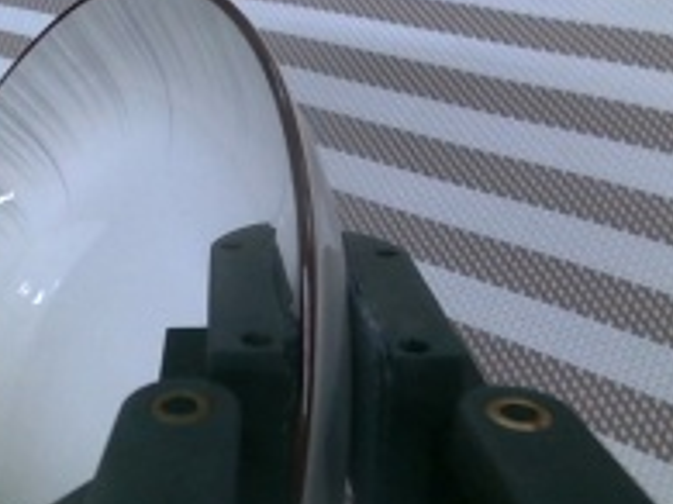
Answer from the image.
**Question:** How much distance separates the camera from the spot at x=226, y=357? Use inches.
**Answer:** 3.0

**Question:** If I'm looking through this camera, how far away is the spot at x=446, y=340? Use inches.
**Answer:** 3.2

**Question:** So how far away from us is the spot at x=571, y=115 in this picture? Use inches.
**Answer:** 7.7

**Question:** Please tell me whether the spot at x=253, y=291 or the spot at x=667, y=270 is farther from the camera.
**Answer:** spot at x=667, y=270

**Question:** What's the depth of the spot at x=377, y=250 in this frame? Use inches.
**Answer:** 4.1

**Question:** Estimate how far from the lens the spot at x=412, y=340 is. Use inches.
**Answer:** 3.2

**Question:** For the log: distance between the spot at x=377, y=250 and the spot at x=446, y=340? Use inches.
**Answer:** 1.0

